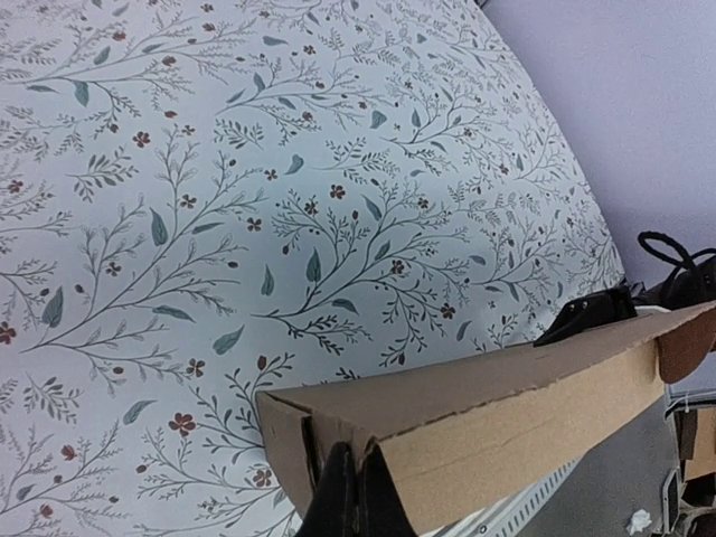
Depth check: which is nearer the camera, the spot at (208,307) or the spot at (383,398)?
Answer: The closer one is the spot at (383,398).
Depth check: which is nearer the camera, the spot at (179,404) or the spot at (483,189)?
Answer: The closer one is the spot at (179,404).
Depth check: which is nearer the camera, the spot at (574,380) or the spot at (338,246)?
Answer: The closer one is the spot at (574,380).
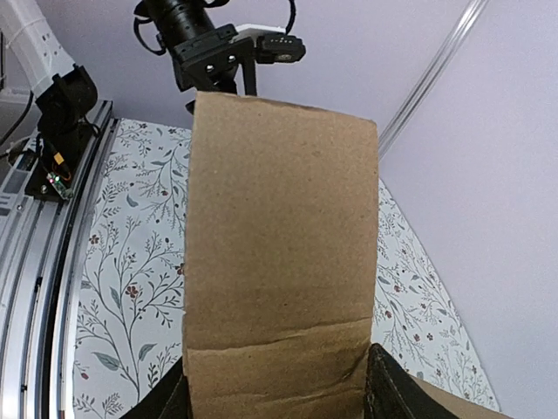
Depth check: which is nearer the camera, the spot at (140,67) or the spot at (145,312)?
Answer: The closer one is the spot at (145,312).
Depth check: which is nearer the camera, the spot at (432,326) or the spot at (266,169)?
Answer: The closer one is the spot at (266,169).
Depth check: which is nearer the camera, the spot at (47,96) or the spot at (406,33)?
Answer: The closer one is the spot at (47,96).
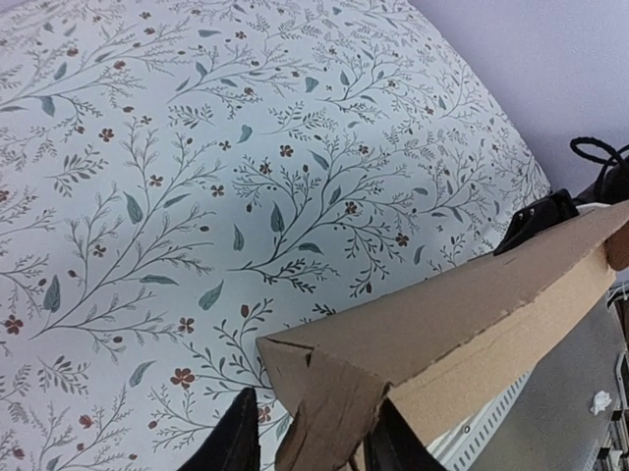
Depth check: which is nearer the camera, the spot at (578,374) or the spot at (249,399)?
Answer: The closer one is the spot at (249,399).
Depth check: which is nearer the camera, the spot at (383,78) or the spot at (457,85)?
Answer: The closer one is the spot at (383,78).
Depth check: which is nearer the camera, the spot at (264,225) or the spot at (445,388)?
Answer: The closer one is the spot at (445,388).
